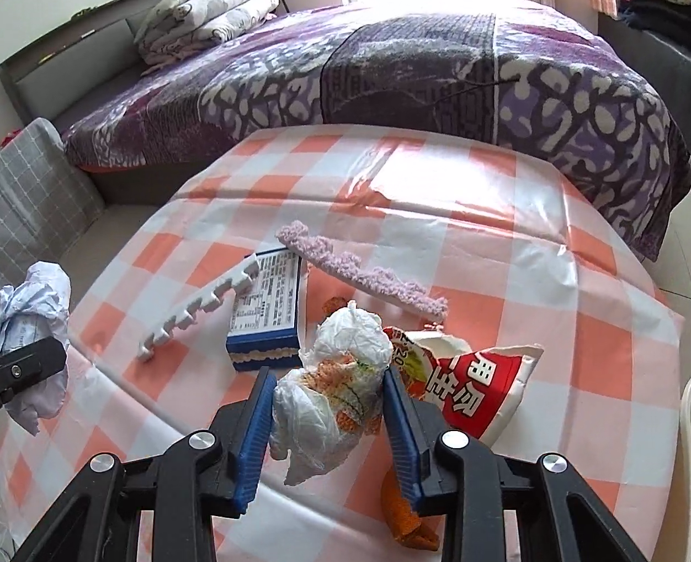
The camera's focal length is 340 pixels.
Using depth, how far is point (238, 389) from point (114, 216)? Approximately 119 cm
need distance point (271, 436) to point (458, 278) Approximately 19 cm
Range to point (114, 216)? Approximately 106 cm
